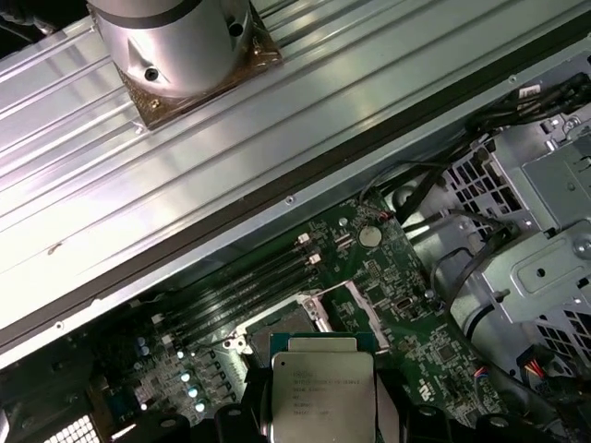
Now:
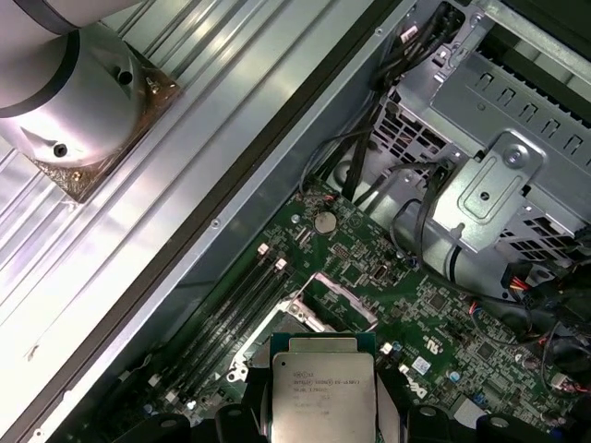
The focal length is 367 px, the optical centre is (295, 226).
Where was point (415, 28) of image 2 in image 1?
[538, 87]
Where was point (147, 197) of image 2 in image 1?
[210, 148]
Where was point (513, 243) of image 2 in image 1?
[542, 327]
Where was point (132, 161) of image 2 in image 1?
[210, 109]
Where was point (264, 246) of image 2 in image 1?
[305, 236]
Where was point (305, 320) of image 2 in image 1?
[315, 319]
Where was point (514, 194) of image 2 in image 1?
[571, 282]
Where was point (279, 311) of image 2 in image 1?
[294, 301]
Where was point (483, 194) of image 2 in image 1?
[540, 270]
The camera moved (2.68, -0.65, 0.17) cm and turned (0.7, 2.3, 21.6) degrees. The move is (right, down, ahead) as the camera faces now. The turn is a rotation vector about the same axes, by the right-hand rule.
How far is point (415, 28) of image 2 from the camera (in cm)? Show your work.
Match in image 1: (538, 87)
Lens distortion: small
Without the rotation = (538, 87) rotated by (-0.7, -2.3, -21.6) degrees = (452, 20)
Shift in x = 452 - 415 = 37 px
Pixels from centre = 452 - 295 = 157 px
Depth = (focal length * move right - pixels from centre * move ahead) / shift = (367 * 2.68 - 157 * 0.17) / 37 = (983.56 - 26.69) / 37 = 956.87 / 37 = 25.9 cm
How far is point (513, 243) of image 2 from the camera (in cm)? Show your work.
Match in image 1: (542, 327)
Lens distortion: small
Without the rotation = (542, 327) rotated by (-0.7, -2.3, -21.6) degrees = (542, 236)
Shift in x = 542 - 513 = 29 px
Pixels from centre = 542 - 295 = 247 px
Depth = (focal length * move right - pixels from centre * move ahead) / shift = (367 * 2.68 - 247 * 0.17) / 29 = (983.56 - 41.99) / 29 = 941.57 / 29 = 32.5 cm
